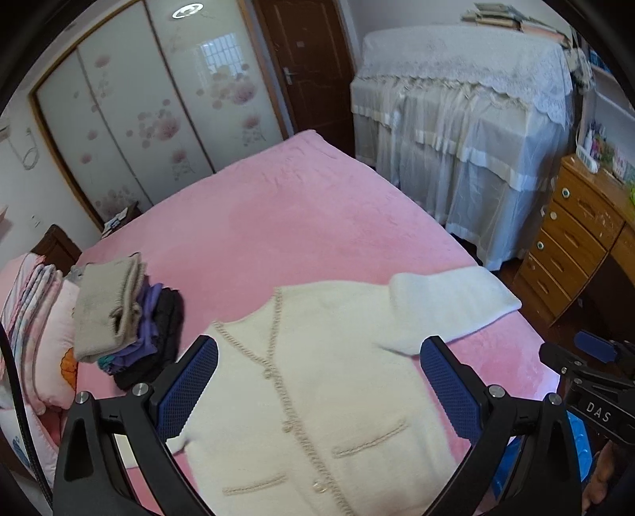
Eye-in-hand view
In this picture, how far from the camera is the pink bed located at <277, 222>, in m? 0.847m
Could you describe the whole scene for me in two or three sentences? A cream cardigan with braided trim is spread out on a pink-covered bed, with a small stack of folded clothes to its left. Around the bed are a wardrobe with floral sliding doors, a brown door, something tall draped in white lace-edged fabric, and a wooden desk with drawers. Black gripper arms with blue pads reach in from the bottom of the view.
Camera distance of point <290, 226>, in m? 0.810m
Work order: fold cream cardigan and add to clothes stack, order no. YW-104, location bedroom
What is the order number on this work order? The order number is YW-104.
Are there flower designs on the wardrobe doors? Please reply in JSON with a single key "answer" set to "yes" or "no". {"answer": "yes"}
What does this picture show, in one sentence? It shows a bedroom where a cream cardigan lies spread on a pink bed beside a pile of folded clothes, with black and blue grippers in the foreground.
